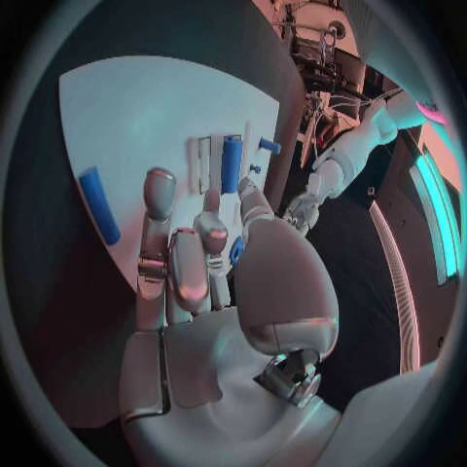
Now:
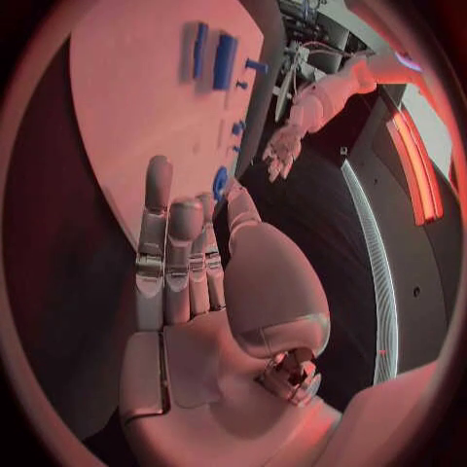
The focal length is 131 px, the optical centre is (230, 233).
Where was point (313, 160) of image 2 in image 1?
[340, 204]
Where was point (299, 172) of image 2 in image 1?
[325, 220]
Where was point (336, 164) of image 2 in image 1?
[363, 206]
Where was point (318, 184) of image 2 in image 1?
[344, 231]
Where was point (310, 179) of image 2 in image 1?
[336, 226]
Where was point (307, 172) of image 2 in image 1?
[334, 219]
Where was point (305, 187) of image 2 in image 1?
[331, 235]
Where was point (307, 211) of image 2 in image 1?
[332, 263]
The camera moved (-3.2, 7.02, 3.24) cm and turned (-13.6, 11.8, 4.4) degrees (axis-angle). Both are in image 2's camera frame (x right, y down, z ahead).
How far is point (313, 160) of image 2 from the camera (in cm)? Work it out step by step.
Match in image 1: (340, 204)
Lens distortion: too large to triangulate
Depth by eye: about 189.5 cm
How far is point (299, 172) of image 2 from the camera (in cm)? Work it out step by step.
Match in image 1: (325, 220)
Lens distortion: too large to triangulate
Depth by eye: about 150.3 cm
